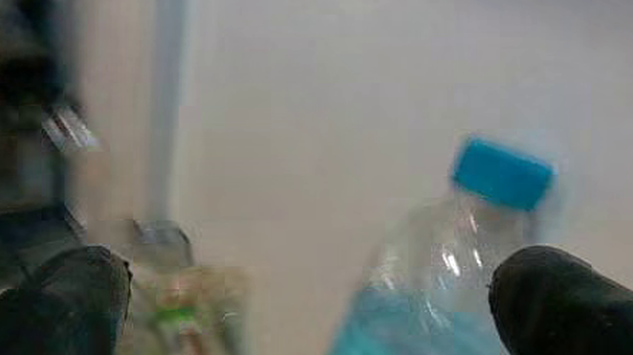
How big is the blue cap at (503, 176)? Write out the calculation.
Real size ≈ 2.9 cm
Endpoints: (457, 159), (544, 191)
Size in the image = √((544 − 457)² + (191 − 159)²) = 93 px
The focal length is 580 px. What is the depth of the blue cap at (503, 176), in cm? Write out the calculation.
Distance from the camera = focal length × real size ÷ size in the image = 580 × 2.9 ÷ 93 = 18.1 cm
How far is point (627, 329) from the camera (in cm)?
6.8
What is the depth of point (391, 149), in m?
0.25
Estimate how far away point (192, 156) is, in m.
0.39
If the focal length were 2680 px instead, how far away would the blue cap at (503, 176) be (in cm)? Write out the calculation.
Distance from the camera = focal length × real size ÷ size in the image = 2680 × 2.9 ÷ 93 = 83.6 cm
